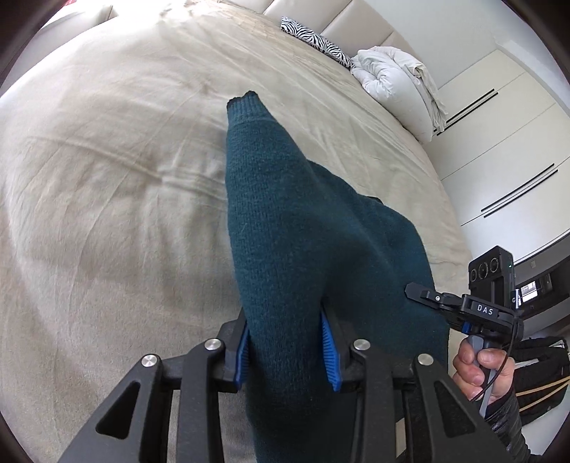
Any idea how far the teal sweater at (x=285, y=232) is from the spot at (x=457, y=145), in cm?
The teal sweater at (x=285, y=232) and the spot at (x=457, y=145) are 244.2 cm apart.
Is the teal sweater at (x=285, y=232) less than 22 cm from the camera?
yes
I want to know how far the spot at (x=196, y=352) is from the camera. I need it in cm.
The depth of the spot at (x=196, y=352) is 6.9 cm.
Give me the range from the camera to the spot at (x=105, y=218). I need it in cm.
Looking through the camera, the spot at (x=105, y=218) is about 10.4 cm away.
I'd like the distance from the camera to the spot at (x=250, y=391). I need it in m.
From the lens, the spot at (x=250, y=391) is about 0.087 m away.
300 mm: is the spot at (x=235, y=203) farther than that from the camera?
no
